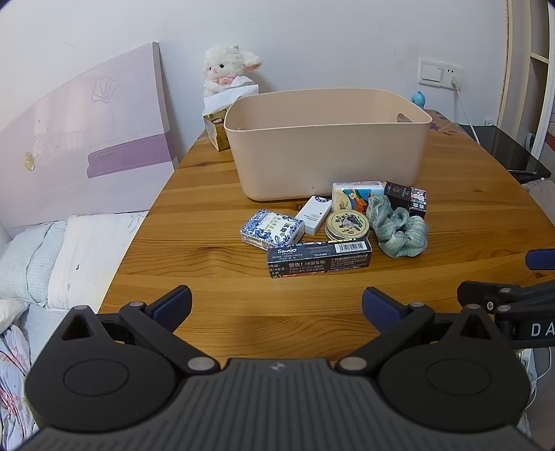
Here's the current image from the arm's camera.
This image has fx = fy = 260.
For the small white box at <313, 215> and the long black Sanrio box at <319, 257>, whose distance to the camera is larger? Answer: The small white box
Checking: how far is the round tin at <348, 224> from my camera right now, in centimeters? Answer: Around 29.6 centimeters
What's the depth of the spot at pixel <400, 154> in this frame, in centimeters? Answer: Around 31.1 centimeters
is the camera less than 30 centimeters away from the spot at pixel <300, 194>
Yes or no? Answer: No
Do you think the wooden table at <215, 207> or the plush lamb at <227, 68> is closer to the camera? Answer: The wooden table
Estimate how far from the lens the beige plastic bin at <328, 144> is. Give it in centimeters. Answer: Around 29.7 centimeters
